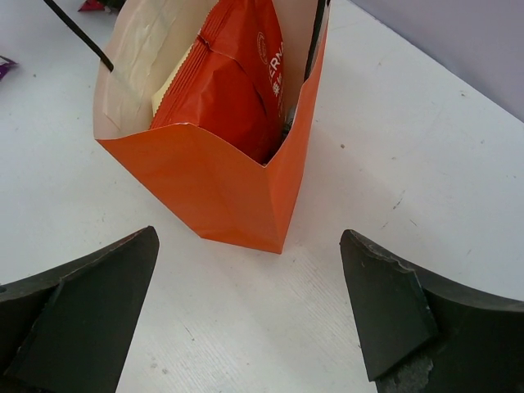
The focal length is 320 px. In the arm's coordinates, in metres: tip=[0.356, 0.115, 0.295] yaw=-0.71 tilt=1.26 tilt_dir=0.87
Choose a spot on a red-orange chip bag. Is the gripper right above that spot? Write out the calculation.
Red-orange chip bag: at (224, 90)
Where the gripper would land: (265, 294)
Offset right in the picture ≈ -0.024 m
Offset up in the picture ≈ 0.124 m
Picture right, in the arm's axes = (cos(yaw), sin(yaw)) = (cos(-0.71), sin(-0.71)) = (0.758, -0.652)
Picture up, in the arm's axes = (-sin(yaw), cos(yaw)) = (0.652, 0.758)
Move = offset right · picture right + offset up · picture up = -0.024 · (0.758, -0.652) + 0.124 · (0.652, 0.758) = (0.063, 0.110) m
Target = tip + move = (0.356, 0.115) + (0.063, 0.110) = (0.419, 0.225) m
Distance to move = √(0.063² + 0.110²) = 0.127 m
Lined up (within 0.02 m)? 0.127 ≥ 0.02, so no
